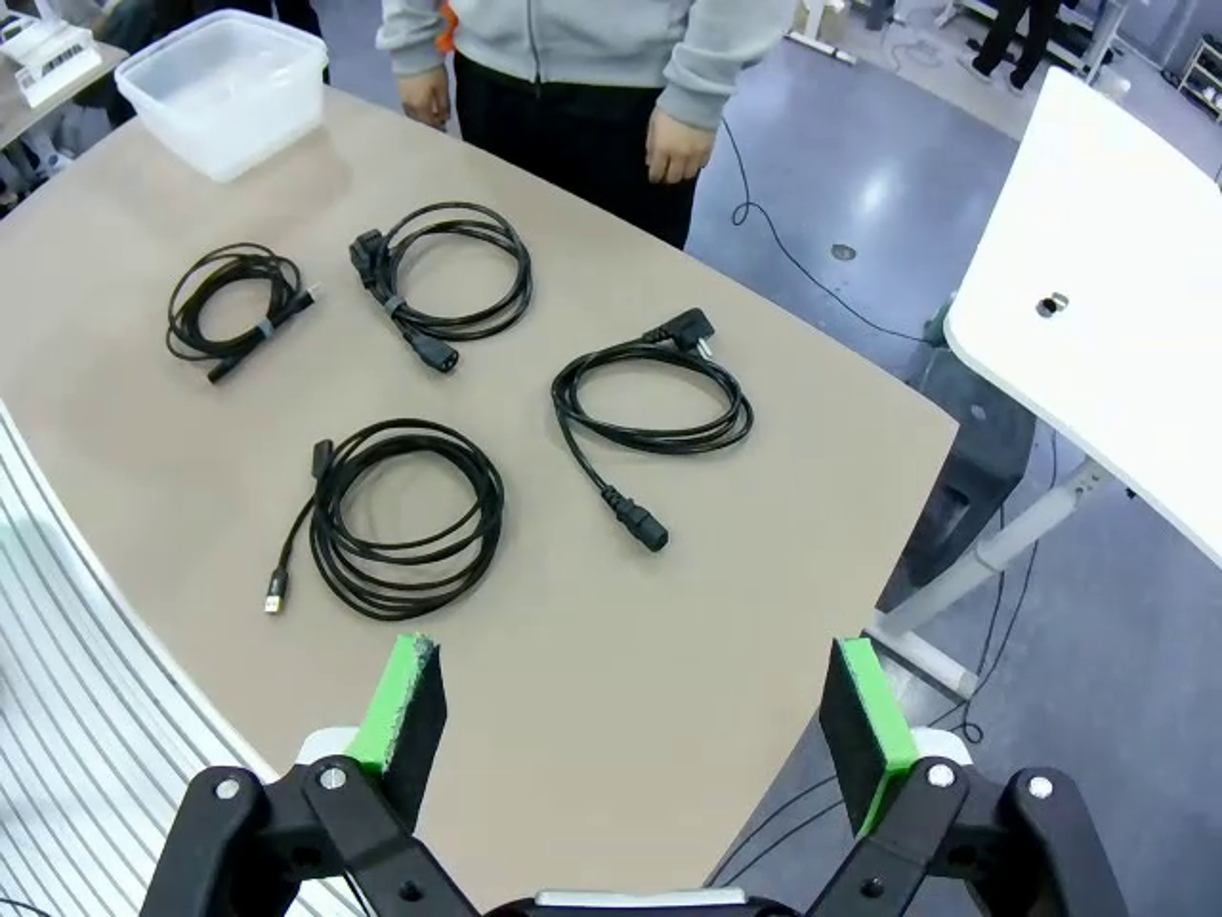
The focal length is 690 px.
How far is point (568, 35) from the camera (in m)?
0.712
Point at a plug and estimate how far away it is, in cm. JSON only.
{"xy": [634, 516], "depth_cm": 51.6}
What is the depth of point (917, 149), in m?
2.377
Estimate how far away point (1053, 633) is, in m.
1.428
